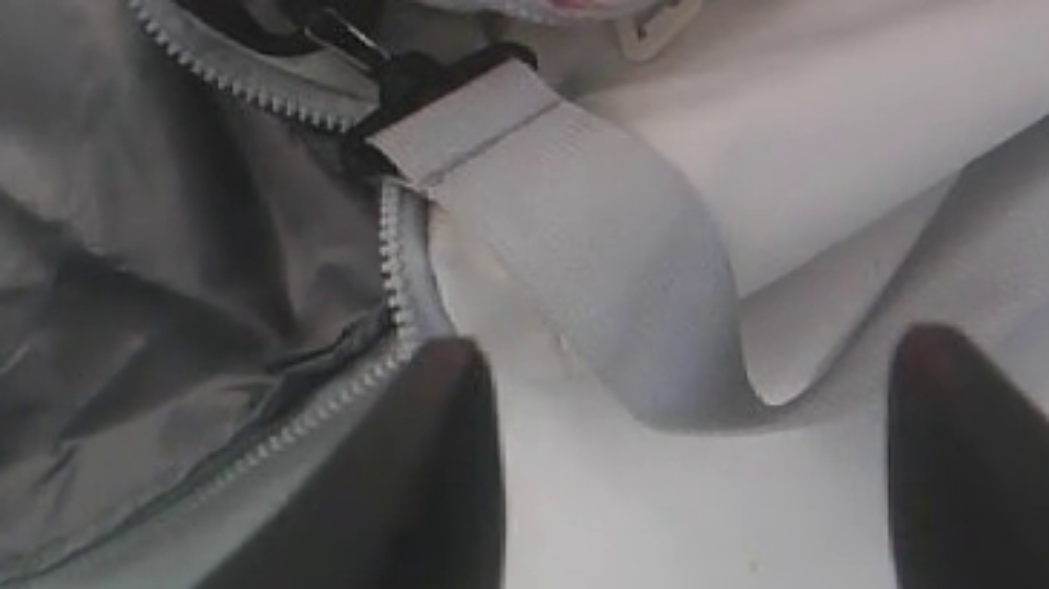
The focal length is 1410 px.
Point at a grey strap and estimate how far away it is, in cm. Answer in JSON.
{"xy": [602, 231], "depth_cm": 26.0}
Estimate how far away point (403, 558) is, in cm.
8.8
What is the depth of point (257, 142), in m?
0.368
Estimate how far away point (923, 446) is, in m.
0.102
